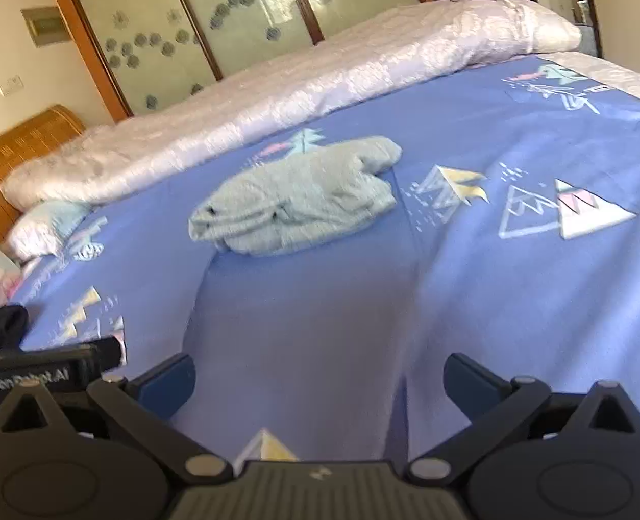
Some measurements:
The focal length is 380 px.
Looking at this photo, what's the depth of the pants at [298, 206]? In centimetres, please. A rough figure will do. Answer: 42 centimeters
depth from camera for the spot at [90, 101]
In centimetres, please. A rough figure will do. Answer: 185 centimeters
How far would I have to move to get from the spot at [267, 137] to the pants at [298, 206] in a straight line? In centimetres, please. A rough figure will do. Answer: 52 centimeters
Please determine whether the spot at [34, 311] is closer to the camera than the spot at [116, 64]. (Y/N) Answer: Y
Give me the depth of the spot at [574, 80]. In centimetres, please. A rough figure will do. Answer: 55 centimeters
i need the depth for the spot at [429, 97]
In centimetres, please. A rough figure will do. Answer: 70 centimeters
